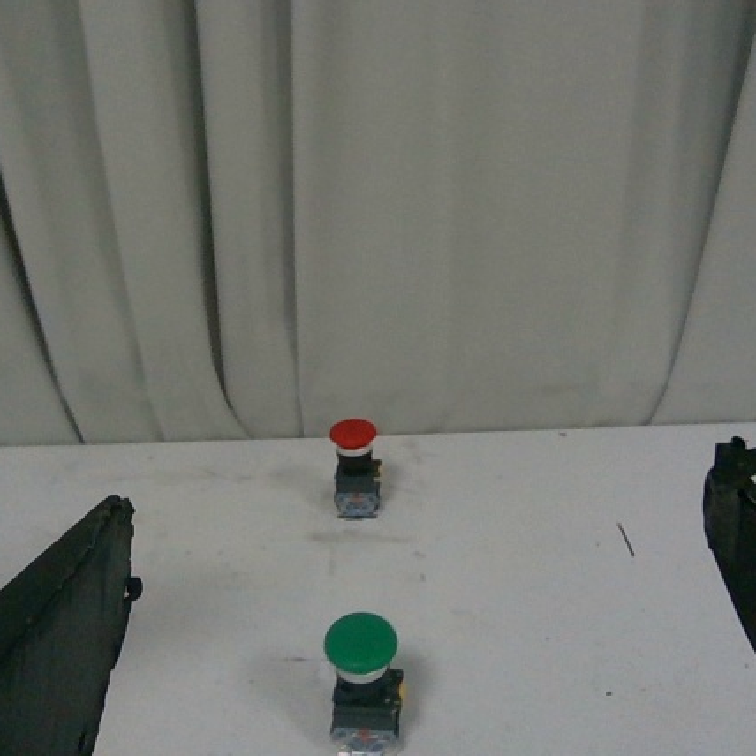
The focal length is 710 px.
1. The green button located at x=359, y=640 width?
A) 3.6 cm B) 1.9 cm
A)
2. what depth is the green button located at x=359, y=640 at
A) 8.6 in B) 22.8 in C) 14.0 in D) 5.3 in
C)
